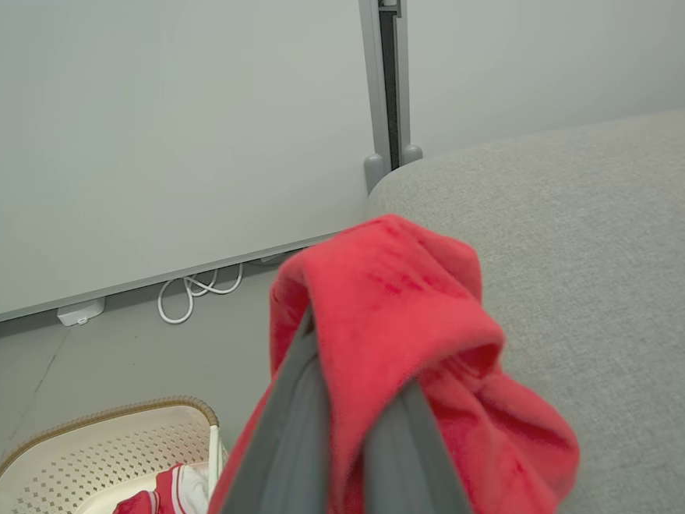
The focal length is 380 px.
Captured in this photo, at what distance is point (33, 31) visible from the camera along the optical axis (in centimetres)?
52.7

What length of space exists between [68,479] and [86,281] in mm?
413

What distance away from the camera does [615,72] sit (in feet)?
2.326

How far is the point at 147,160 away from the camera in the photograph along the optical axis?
0.669 m

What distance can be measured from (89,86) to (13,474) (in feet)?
1.809

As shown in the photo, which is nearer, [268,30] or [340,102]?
[268,30]

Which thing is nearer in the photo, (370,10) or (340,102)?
(370,10)

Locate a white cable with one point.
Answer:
(192,292)

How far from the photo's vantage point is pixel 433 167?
454 mm

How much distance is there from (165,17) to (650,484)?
72.2cm

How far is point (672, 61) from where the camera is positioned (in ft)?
2.314

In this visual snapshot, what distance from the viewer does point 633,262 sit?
26.5 cm

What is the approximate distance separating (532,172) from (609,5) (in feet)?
1.667

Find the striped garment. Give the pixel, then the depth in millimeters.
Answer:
[157, 507], 466 millimeters

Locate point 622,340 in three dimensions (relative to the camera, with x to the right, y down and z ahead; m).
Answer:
(0.171, 0.051, 0.224)

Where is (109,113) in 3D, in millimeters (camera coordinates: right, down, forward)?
(-378, -232, 612)

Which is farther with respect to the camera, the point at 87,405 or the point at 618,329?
the point at 87,405

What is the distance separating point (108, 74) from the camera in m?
0.579

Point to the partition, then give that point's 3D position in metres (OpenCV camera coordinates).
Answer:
(88, 136), at (-0.423, -0.199, 0.627)

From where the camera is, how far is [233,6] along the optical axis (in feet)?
1.832
